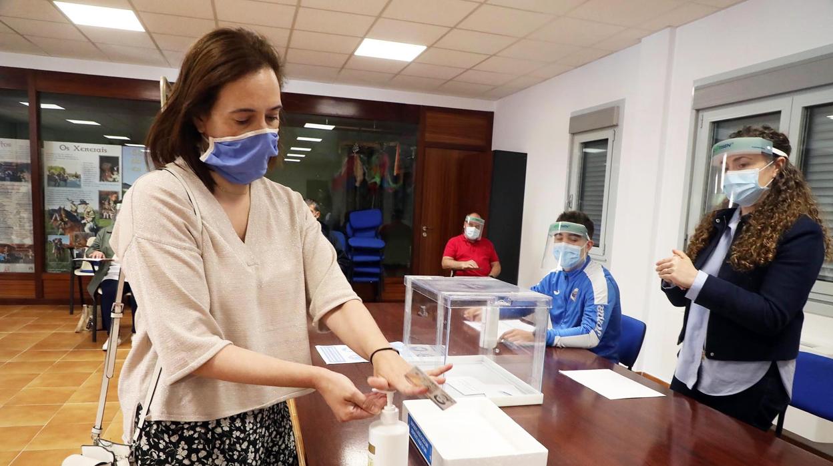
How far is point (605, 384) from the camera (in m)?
1.580
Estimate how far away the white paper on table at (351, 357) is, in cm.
176.4
